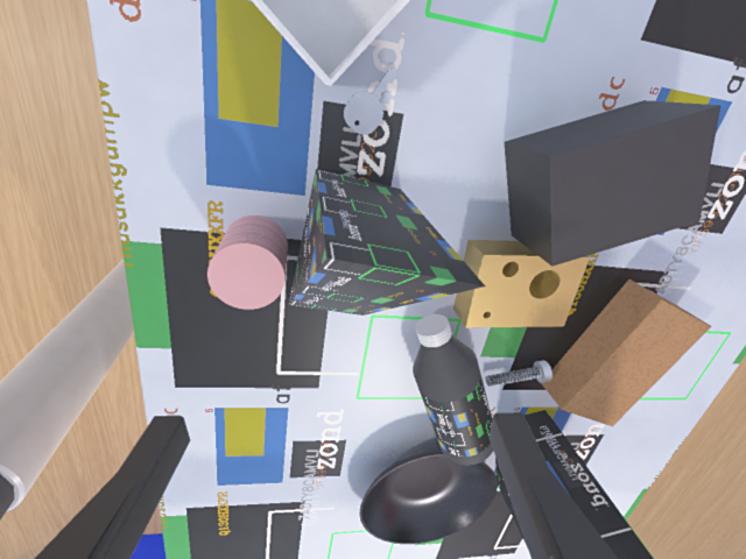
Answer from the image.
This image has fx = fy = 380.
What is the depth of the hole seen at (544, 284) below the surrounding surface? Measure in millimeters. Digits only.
27
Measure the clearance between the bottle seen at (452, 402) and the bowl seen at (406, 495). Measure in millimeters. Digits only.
5
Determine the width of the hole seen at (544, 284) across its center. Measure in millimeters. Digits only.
29
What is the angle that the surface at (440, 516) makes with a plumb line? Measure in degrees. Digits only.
49
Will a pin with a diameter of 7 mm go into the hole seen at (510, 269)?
Yes
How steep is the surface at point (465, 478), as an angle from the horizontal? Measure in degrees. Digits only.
31
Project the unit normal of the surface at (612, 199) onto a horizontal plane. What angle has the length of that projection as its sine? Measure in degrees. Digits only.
0
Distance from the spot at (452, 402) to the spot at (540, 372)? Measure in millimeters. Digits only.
128
